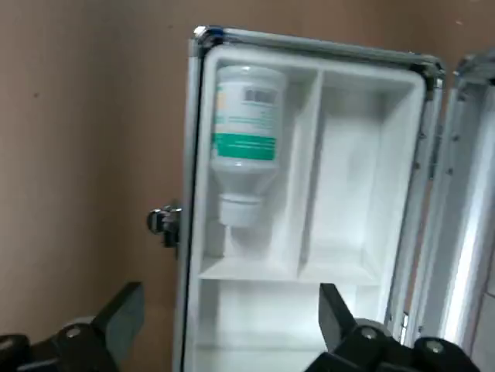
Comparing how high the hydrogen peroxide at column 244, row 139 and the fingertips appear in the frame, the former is higher.
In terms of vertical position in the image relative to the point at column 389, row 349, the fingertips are further up.
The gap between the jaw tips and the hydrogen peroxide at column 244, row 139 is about 3 inches.
